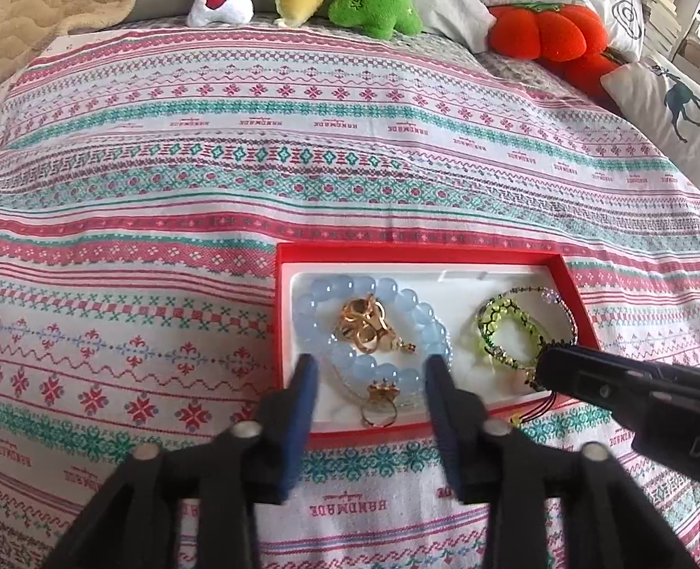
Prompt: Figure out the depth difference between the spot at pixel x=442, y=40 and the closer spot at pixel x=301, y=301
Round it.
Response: By about 16 inches.

